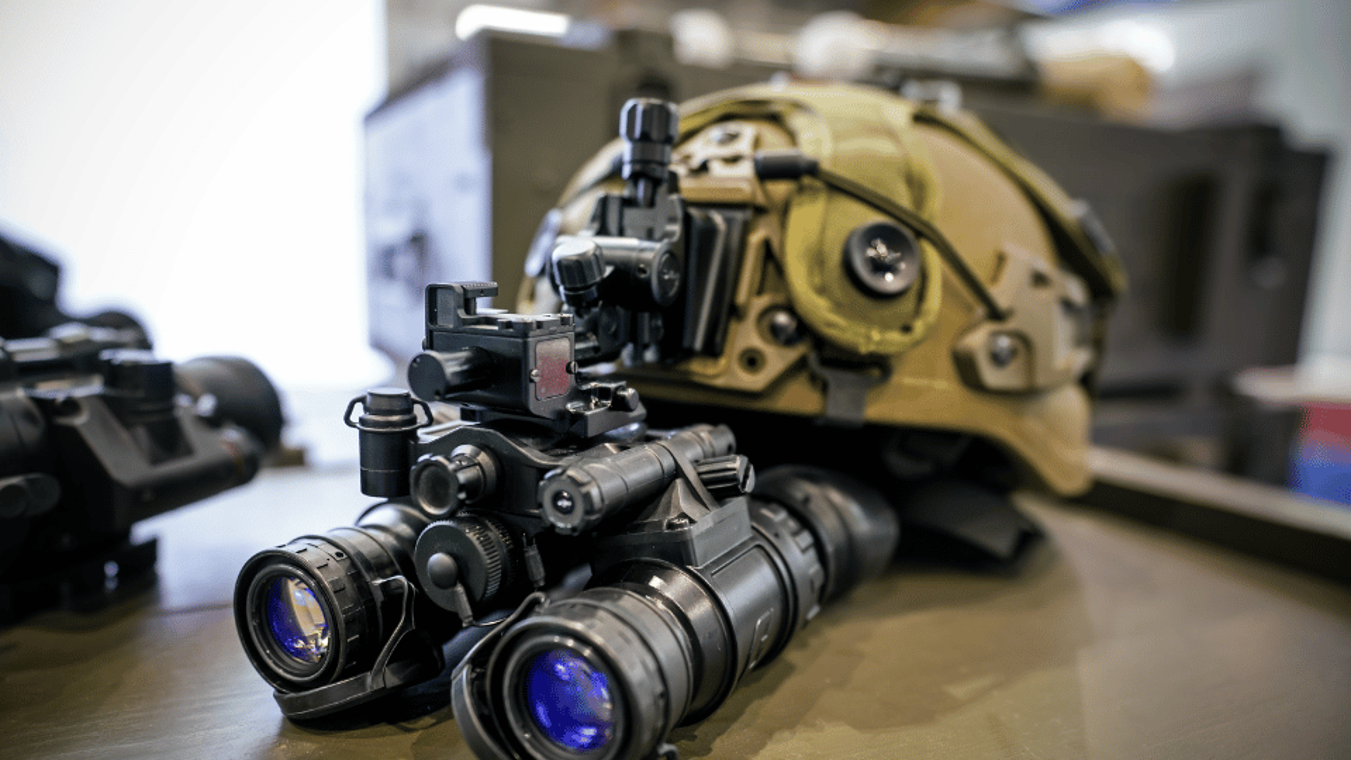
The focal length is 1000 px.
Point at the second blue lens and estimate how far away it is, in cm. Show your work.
Location: (297, 619)
Edges: (279, 577), (315, 662)
Apparent size = sqrt((315 - 279)^2 + (662 - 577)^2) = 92 px
True size ≈ 2.6 cm
Depth = focal length * true size / apparent size = 1000 * 2.6 / 92 = 28.3 cm
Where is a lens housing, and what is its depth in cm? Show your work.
Location: (342, 612)
Edges: (275, 686), (424, 514)
Apparent size = sqrt((424 - 275)^2 + (686 - 514)^2) = 228 px
True size ≈ 6.3 cm
Depth = focal length * true size / apparent size = 1000 * 6.3 / 228 = 27.6 cm
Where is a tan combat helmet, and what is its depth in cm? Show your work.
Location: (877, 273)
Edges: (590, 163), (1096, 362)
Apparent size = sqrt((1096 - 590)^2 + (362 - 163)^2) = 544 px
True size ≈ 21.0 cm
Depth = focal length * true size / apparent size = 1000 * 21.0 / 544 = 38.6 cm
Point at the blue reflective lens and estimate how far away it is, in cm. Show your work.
Location: (570, 700)
Edges: (539, 655), (601, 746)
Apparent size = sqrt((601 - 539)^2 + (746 - 655)^2) = 110 px
True size ≈ 2.8 cm
Depth = focal length * true size / apparent size = 1000 * 2.8 / 110 = 25.5 cm
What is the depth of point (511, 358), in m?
0.27
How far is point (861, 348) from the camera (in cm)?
36.4
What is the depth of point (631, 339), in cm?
35.1
